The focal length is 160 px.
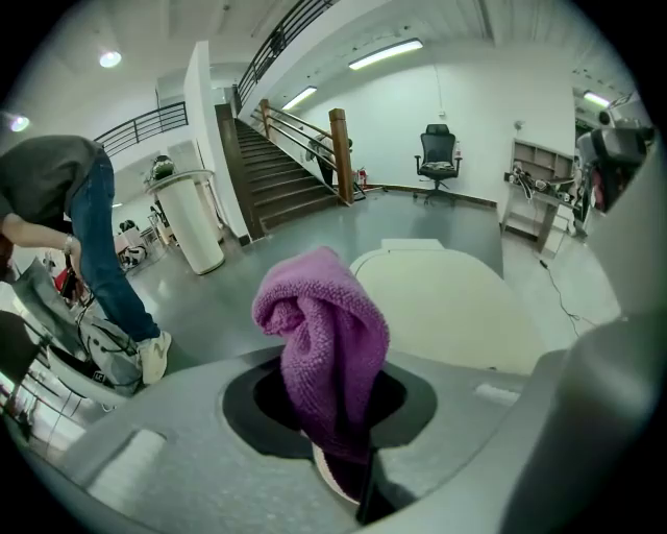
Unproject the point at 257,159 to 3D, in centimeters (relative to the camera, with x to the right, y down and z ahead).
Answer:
(-122.4, -177.7, 221.2)

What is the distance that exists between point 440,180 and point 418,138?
2.601 feet

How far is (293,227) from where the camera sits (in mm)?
1604

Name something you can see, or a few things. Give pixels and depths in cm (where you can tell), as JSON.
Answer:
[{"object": "staircase", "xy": [270, 172], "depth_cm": 213.0}, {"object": "lid", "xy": [449, 304]}, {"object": "cloth", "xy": [322, 339], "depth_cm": 6.5}]

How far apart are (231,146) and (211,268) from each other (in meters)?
1.027

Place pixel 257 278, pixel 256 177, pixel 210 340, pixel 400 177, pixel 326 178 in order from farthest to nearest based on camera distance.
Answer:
pixel 326 178, pixel 400 177, pixel 256 177, pixel 257 278, pixel 210 340

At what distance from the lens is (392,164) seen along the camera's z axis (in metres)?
2.456

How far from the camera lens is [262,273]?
96.1cm

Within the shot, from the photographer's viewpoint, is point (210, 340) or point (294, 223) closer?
point (210, 340)

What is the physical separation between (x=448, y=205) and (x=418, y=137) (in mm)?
1287

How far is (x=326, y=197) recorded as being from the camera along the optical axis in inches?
83.37

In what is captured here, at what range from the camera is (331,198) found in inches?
85.02

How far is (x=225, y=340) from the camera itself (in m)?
0.574

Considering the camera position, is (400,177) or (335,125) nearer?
(335,125)

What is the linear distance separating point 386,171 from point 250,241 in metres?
2.646

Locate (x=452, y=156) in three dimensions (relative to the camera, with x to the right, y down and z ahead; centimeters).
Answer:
(172.2, -152.7, 163.1)

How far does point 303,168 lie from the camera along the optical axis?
2347mm

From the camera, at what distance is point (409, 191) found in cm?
249.9
